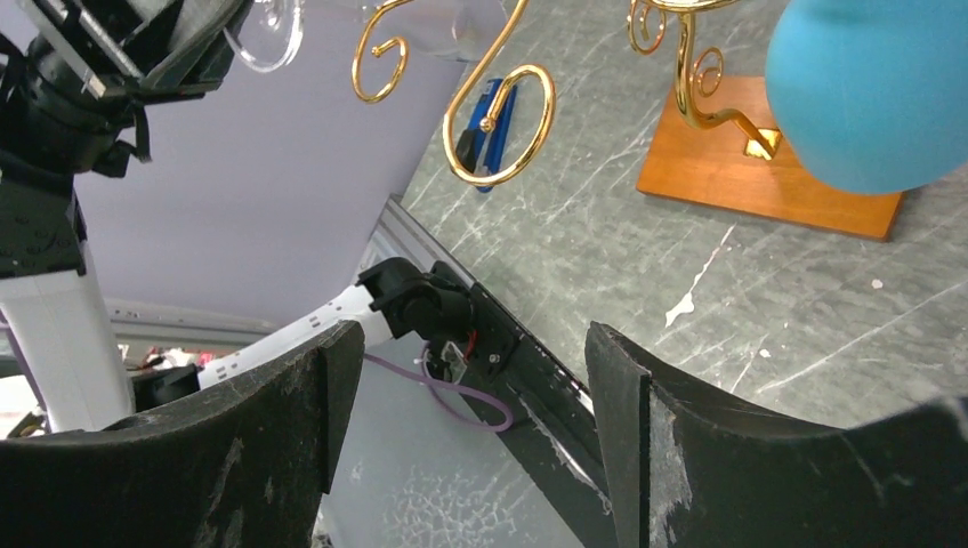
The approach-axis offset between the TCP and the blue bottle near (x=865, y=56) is 3 in.
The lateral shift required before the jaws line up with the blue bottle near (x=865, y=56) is 5 in right.
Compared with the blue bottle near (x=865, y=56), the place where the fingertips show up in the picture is lower.
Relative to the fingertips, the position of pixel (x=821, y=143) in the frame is higher.
